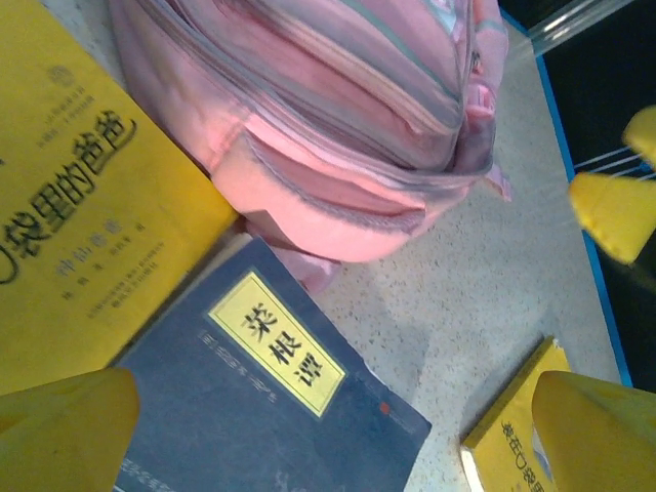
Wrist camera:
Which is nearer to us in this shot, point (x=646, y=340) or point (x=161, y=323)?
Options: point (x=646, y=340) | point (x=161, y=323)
point (x=161, y=323)

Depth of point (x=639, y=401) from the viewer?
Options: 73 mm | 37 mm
73 mm

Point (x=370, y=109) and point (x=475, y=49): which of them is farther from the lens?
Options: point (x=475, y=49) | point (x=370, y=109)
point (x=475, y=49)

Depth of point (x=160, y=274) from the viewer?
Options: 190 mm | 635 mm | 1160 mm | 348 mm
190 mm

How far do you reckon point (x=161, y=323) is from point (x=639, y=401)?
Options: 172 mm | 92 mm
172 mm

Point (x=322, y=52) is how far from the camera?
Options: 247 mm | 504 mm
247 mm

